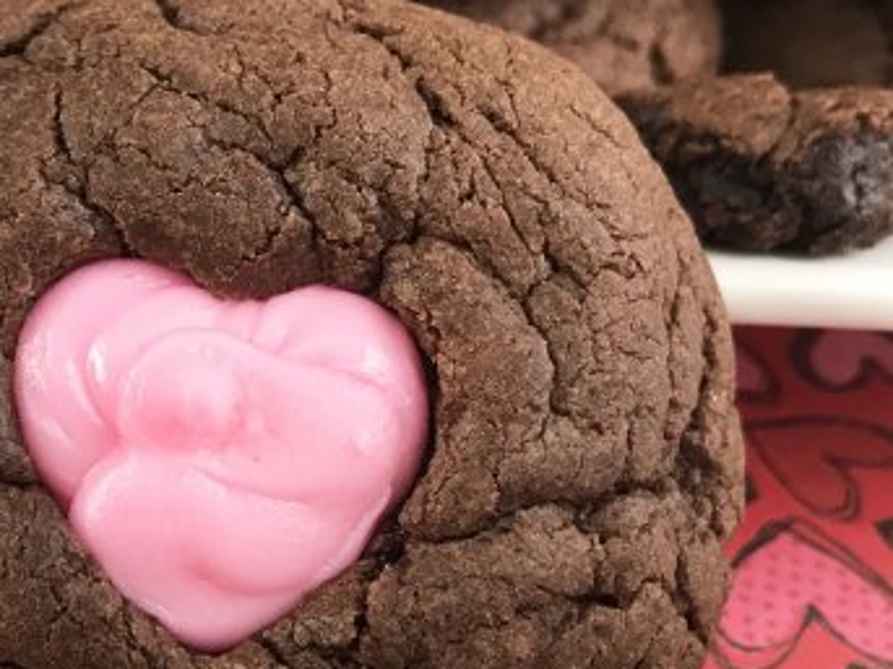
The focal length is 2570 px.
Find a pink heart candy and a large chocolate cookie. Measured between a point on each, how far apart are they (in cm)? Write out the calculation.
Pink heart candy: at (219, 438), depth ≈ 18.0 cm
Large chocolate cookie: at (235, 201), depth ≈ 18.2 cm
Gap across the image ≈ 1.7 cm
Depth gap = 18.2 − 18.0 = 0.2 cm
Straight-line distance = √(gap across the image² + depth gap²) = √(1.7² + 0.2²) = 1.7 cm
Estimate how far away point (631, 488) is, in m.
0.185
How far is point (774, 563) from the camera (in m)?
0.230
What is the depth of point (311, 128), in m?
0.184
